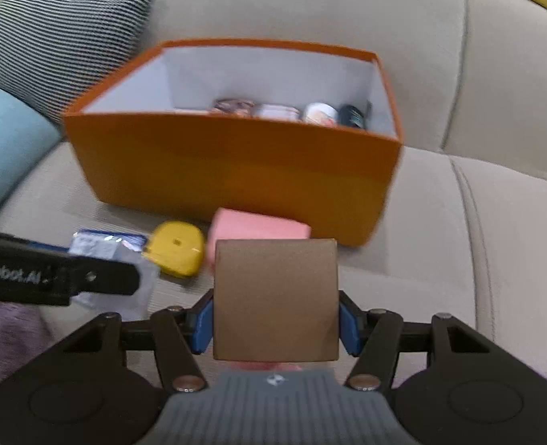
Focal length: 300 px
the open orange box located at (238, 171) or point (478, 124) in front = open orange box located at (238, 171)
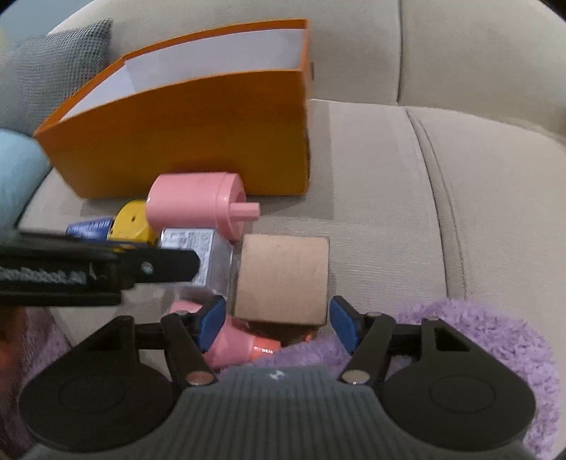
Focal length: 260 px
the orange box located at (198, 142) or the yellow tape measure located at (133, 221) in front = orange box
